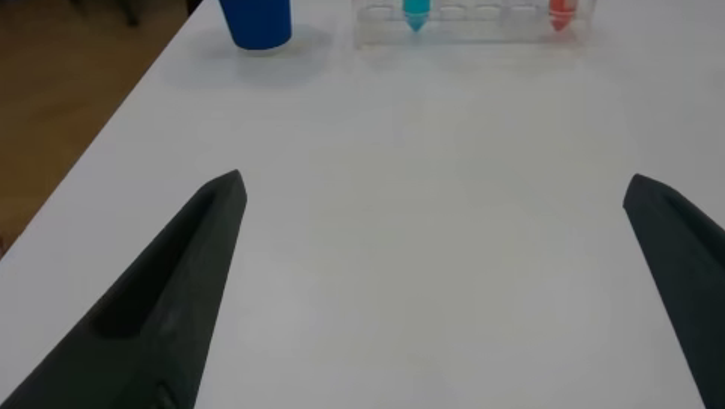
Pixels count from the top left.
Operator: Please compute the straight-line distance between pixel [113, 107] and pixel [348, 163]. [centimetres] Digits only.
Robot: 176.6
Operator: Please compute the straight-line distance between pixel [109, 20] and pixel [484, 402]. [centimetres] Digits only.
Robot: 275.6
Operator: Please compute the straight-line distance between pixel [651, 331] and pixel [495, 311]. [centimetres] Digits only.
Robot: 8.2
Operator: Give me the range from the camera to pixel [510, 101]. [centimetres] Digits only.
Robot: 41.3
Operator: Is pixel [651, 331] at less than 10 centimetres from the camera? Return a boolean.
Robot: False
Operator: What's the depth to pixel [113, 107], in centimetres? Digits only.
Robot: 184.7
